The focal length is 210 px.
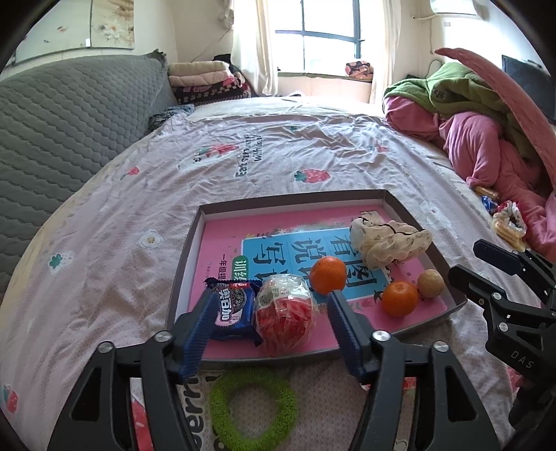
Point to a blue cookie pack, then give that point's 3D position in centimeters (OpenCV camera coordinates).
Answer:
[231, 310], at (-3.9, 6.5, 18.2)

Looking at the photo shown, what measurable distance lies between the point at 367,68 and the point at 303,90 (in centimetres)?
97.9

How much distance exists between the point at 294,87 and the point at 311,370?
288.5cm

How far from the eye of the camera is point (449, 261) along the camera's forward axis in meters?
0.23

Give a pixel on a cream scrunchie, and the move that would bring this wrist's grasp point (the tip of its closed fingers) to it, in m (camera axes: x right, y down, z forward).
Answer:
[389, 243], offset (0.121, -0.029, 0.073)

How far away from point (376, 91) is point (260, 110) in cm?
217.8

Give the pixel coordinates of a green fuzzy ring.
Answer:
[253,406]

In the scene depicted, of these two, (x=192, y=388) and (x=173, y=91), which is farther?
(x=173, y=91)

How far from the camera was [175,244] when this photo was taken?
0.932ft

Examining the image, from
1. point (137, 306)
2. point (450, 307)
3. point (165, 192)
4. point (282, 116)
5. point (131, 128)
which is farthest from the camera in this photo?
point (131, 128)

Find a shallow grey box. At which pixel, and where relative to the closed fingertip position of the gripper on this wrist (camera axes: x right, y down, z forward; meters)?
[296, 200], offset (0.033, -0.091, 0.188)

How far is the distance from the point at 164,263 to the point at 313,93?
9.310 ft

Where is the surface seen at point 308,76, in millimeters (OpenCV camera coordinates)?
(429, -2033, 2120)

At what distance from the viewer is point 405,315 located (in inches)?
6.71

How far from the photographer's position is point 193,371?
0.226ft

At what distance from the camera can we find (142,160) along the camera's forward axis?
0.52 meters

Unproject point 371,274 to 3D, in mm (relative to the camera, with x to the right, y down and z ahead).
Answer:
(113, 42, 230)

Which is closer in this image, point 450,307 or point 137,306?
point 450,307

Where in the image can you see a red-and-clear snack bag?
[284, 317]

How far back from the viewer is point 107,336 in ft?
0.57

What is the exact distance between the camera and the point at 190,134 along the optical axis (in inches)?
26.04

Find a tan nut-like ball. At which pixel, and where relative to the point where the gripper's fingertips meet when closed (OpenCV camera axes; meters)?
[431,283], offset (0.165, 0.013, 0.048)

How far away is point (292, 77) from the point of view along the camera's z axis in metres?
2.12
